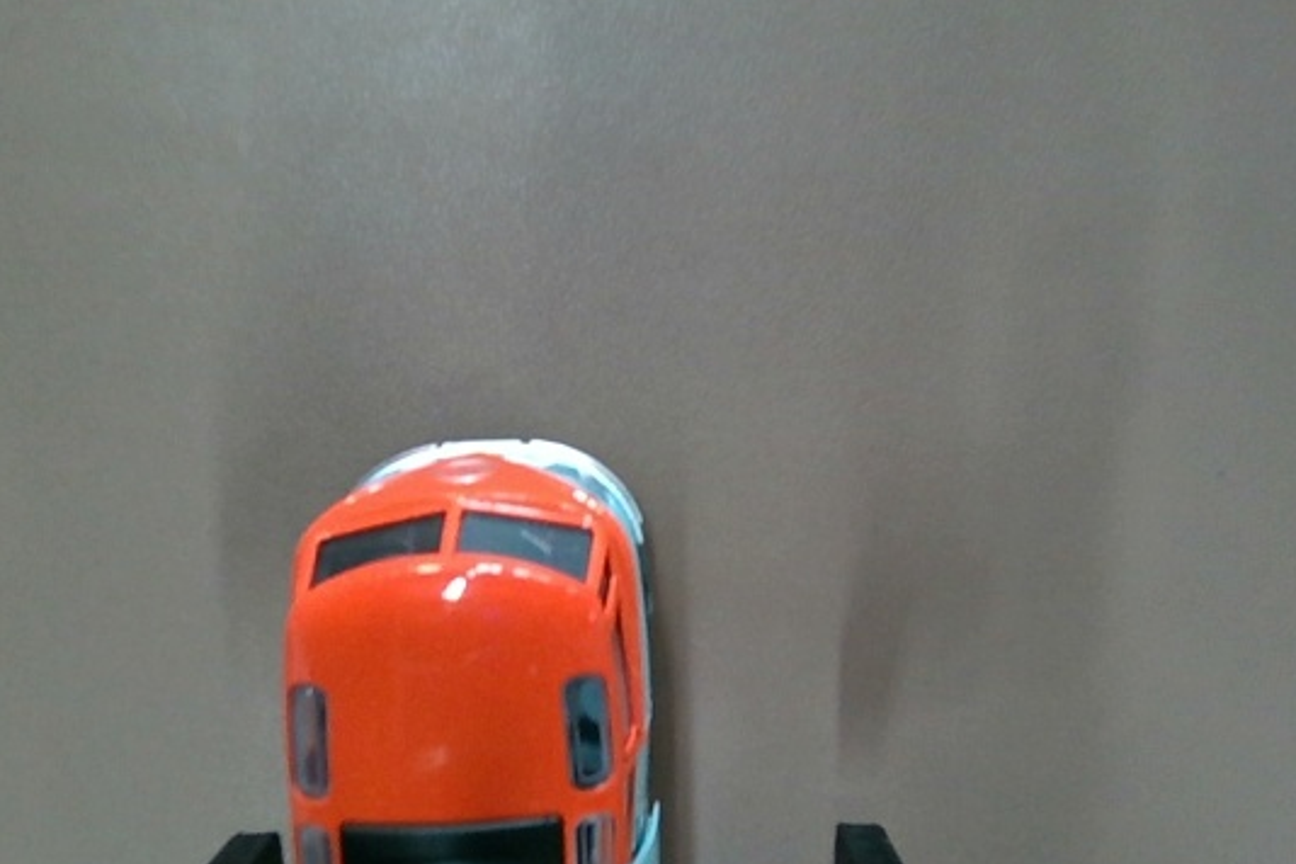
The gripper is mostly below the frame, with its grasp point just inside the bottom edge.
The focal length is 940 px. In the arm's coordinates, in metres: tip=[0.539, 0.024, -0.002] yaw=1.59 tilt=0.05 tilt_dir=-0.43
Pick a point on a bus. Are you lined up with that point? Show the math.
Bus: pixel (467, 751)
Going straight down, the gripper lands at: (564, 849)
Offset right in the picture ≈ -0.007 m
Offset up in the picture ≈ 0.037 m
Picture right, in the arm's axes = (cos(yaw), sin(yaw)) = (cos(1.59), sin(1.59)) = (-0.019, 1.000)
Picture up, in the arm's axes = (-sin(yaw), cos(yaw)) = (-1.000, -0.019)
Move = offset right × picture right + offset up × picture up = -0.007 × (-0.019, 1.000) + 0.037 × (-1.000, -0.019) = (-0.037, -0.008) m
Target = tip + move = (0.539, 0.024) + (-0.037, -0.008) = (0.502, 0.016) m
Distance to move = √((-0.037)² + (-0.008)²) = 0.038 m
Lined up (within 0.02 m)? 0.038 ≥ 0.02, so no
